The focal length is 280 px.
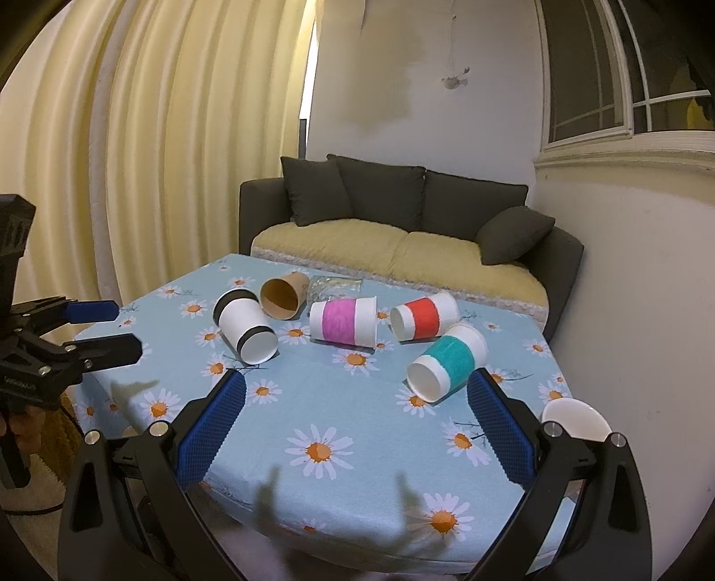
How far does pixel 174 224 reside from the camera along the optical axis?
3.017 feet

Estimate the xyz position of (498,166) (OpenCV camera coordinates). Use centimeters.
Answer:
(79.7, -72.0, 124.7)

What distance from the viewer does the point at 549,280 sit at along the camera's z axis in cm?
80.3

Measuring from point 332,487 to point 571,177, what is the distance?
4.140 feet

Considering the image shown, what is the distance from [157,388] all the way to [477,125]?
1.686 meters

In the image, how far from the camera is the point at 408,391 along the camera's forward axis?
12.67 inches

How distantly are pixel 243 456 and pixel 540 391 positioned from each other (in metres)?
0.394

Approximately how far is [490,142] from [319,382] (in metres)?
1.526

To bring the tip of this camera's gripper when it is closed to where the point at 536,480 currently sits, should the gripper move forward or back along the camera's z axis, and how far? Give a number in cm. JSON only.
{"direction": "back", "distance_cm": 8.4}

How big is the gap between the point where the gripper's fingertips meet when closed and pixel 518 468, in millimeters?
86

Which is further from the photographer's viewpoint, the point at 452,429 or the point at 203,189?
the point at 203,189

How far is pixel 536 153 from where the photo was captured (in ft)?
3.707

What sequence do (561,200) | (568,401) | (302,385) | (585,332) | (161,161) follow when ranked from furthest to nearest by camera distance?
(561,200)
(161,161)
(585,332)
(302,385)
(568,401)

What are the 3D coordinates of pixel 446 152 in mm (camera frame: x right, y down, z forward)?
(511, -803, 1312)

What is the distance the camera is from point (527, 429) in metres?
0.066

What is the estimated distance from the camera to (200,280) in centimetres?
54.1

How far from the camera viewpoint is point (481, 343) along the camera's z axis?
0.314 m

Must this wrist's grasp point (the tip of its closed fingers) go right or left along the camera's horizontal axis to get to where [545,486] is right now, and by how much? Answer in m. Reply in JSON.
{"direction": "right", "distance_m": 0.046}

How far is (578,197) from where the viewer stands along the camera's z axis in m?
0.731

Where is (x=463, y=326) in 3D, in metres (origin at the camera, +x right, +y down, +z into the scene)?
(0.142, 0.038, 0.336)

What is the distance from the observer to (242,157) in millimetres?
1175

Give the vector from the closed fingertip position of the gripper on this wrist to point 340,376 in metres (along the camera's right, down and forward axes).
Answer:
(-0.019, 0.064, 0.209)

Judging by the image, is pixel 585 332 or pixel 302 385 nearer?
pixel 302 385

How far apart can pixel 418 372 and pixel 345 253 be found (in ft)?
2.346

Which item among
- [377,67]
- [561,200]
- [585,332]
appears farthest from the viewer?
[377,67]

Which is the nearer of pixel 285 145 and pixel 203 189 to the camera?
pixel 203 189

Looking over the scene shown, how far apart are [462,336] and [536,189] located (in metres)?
1.383
